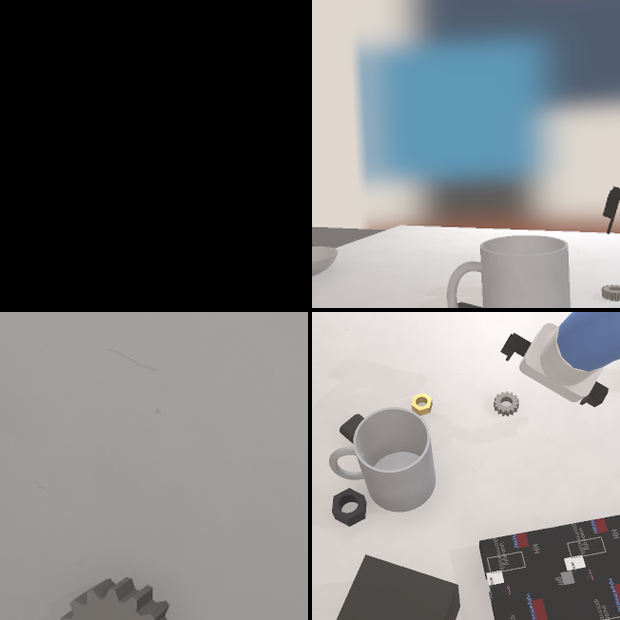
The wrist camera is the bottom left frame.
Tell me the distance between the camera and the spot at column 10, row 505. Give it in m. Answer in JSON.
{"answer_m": 0.212}

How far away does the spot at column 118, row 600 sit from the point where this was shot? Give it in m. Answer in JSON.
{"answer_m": 0.188}

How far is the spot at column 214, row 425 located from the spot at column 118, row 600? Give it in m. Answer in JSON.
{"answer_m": 0.057}

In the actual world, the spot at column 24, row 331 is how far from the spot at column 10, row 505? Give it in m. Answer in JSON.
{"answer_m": 0.055}

